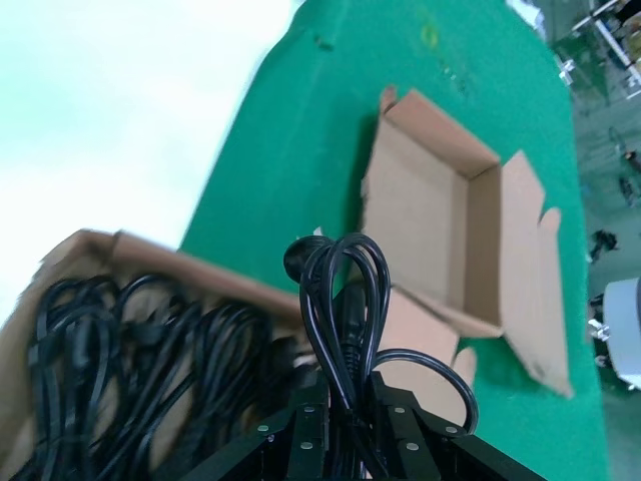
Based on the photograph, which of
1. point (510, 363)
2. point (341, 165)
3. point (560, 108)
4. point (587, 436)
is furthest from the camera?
point (560, 108)

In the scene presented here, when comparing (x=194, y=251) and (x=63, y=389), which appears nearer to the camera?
(x=63, y=389)

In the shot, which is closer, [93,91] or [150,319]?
[150,319]

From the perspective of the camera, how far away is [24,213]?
0.272 m

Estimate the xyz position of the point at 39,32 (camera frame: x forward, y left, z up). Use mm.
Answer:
(312, 228, 169)

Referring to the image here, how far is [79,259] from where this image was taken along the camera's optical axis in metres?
0.271

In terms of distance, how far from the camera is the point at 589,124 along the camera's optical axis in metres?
3.200

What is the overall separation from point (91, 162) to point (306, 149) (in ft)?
0.679

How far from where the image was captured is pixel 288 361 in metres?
0.305

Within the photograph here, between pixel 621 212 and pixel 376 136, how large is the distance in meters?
3.446

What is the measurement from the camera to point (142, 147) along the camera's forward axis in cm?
33.1

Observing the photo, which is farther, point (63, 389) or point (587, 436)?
point (587, 436)

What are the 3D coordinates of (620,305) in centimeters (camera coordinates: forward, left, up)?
(195.6, -150.1, -31.4)

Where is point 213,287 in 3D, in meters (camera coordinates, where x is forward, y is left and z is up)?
(0.294, 0.082, -0.033)

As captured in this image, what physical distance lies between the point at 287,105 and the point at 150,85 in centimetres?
14.1

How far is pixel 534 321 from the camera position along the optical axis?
1.766 feet

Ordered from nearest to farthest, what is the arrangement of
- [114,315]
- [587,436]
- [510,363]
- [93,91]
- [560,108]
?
[114,315]
[93,91]
[510,363]
[587,436]
[560,108]

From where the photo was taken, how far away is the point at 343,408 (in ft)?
0.442

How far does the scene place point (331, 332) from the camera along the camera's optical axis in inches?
5.81

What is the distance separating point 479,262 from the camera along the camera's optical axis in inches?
19.72

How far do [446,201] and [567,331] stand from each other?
0.297m

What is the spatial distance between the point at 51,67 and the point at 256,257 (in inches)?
8.82

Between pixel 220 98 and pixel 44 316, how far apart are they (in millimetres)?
250
